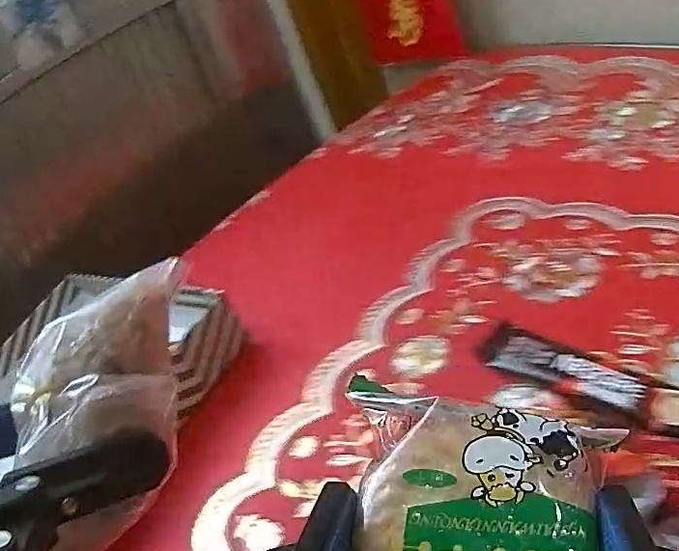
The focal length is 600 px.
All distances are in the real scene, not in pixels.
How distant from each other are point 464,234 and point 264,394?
0.150m

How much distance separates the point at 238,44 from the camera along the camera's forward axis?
716 mm

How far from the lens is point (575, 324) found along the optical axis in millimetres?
259

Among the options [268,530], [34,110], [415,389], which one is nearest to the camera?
[268,530]

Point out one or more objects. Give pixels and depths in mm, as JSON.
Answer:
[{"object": "round cake", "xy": [482, 537], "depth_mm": 95}]

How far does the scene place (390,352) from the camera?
293 mm

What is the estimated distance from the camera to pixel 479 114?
19.54 inches

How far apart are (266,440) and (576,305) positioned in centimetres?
16.3

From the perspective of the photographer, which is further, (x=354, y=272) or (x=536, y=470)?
(x=354, y=272)

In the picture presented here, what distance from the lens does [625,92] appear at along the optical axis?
1.455 ft

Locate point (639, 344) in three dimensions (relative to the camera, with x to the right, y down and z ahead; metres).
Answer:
(0.129, 0.028, 0.234)

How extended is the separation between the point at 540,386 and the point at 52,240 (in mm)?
544

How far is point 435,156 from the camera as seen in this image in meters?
0.457

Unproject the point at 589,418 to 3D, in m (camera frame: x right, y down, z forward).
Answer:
(0.095, 0.054, 0.208)

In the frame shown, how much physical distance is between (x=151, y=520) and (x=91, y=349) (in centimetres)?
13.2

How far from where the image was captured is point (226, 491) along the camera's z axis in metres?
0.262

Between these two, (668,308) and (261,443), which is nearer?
(668,308)

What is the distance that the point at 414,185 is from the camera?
0.427 m
